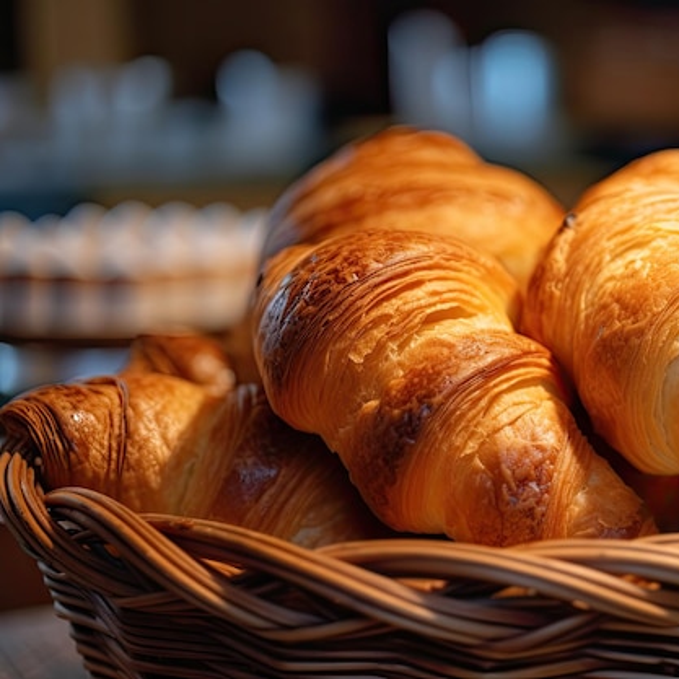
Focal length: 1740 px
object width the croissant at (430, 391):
2.7 inches
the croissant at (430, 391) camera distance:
18.4 inches
